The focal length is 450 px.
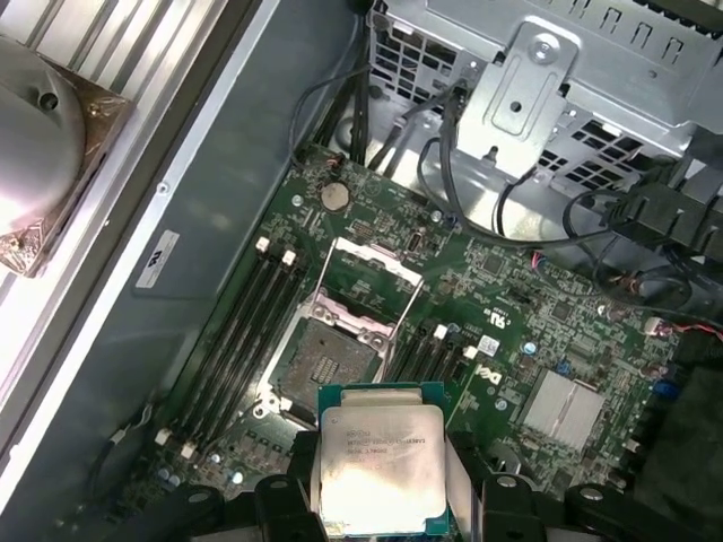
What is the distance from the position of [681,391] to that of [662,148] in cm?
15.8

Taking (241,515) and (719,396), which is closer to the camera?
(241,515)

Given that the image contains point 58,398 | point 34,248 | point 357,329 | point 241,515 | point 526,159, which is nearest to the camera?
point 241,515

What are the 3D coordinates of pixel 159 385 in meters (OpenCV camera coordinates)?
(-0.136, 0.075, 0.305)

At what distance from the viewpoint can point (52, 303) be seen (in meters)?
0.347

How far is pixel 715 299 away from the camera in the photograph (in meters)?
0.315

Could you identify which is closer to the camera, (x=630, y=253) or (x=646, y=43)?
(x=646, y=43)

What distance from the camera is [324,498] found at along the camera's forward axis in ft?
0.479

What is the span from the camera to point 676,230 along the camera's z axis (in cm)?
24.6

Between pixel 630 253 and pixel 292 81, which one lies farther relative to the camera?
pixel 630 253

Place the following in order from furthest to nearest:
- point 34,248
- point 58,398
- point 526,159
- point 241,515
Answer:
point 34,248 → point 526,159 → point 58,398 → point 241,515

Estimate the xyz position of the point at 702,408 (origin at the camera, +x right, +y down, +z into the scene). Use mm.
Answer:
(207, 80, 267)

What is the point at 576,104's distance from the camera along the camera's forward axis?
0.247m

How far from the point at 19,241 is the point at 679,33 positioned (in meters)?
0.459

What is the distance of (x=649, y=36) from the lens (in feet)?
0.807

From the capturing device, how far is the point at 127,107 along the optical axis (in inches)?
13.68

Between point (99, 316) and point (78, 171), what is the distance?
22.6 centimetres

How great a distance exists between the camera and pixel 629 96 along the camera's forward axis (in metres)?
0.244

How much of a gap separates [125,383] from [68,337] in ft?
0.295

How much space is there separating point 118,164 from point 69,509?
245 millimetres

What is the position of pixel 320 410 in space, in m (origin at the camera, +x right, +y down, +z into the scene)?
(-0.014, 0.048, 0.158)

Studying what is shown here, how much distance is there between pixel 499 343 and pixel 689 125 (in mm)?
170

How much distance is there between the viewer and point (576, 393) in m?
0.306
